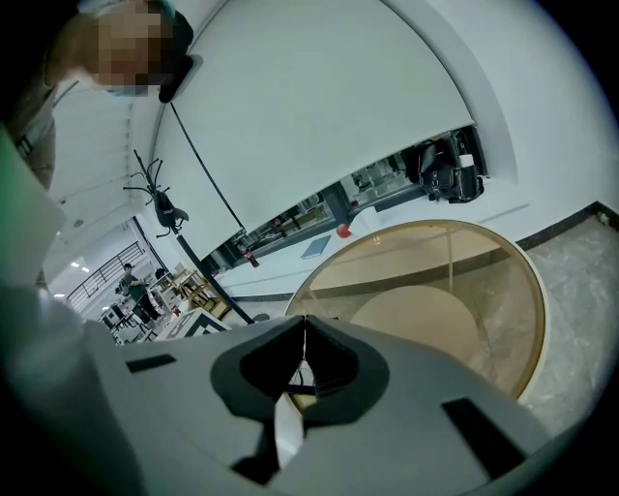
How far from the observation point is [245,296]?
162.5 cm

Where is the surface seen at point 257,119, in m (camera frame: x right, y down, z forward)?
(-0.307, -0.779, 0.713)

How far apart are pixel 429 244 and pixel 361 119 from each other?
0.635 m

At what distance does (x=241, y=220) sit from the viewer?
1223mm

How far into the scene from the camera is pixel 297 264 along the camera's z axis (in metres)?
0.962

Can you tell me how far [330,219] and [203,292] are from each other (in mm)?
2244

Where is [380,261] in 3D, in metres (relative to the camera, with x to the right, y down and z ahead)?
(0.278, 0.056, 0.527)

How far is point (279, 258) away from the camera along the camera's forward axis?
1.186 metres

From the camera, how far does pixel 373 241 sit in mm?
537

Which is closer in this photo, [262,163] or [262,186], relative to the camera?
[262,163]

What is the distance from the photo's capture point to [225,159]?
94.8 cm

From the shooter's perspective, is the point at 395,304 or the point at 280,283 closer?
the point at 395,304

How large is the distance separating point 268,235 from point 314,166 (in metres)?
1.637

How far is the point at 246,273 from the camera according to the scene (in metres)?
1.411

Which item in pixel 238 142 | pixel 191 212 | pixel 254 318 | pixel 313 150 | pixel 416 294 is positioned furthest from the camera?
pixel 191 212

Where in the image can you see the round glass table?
(464, 291)

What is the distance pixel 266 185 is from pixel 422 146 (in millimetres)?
960

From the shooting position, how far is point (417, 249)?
0.445 meters
